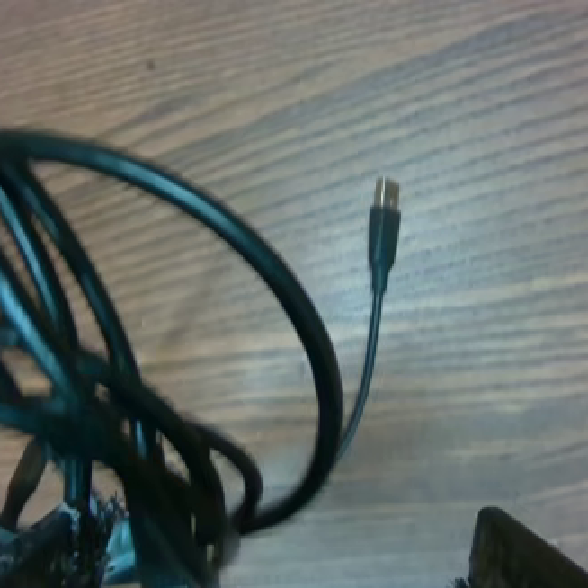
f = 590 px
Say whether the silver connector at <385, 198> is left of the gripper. nope
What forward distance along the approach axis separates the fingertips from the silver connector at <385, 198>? Still 19.5 cm.
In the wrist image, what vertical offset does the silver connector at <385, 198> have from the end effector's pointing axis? It's 1.1 cm up.
